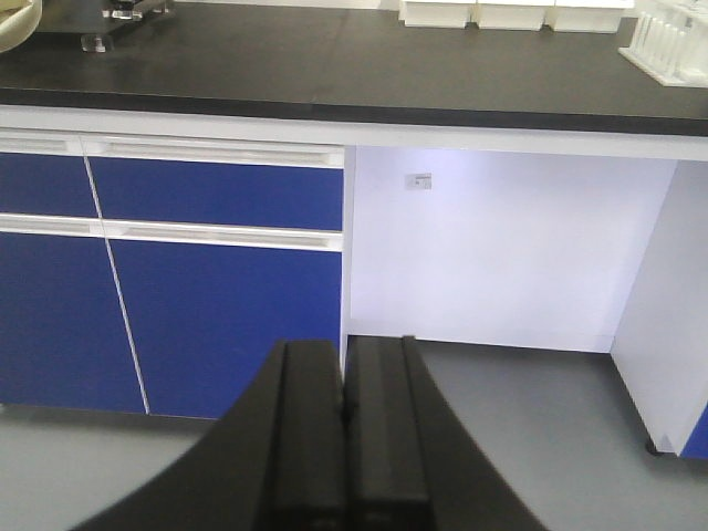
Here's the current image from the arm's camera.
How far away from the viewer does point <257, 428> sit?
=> 8cm
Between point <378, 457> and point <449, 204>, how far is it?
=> 112cm
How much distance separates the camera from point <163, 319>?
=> 100cm
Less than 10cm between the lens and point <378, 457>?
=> yes
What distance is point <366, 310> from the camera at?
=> 134cm
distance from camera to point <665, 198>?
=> 111cm
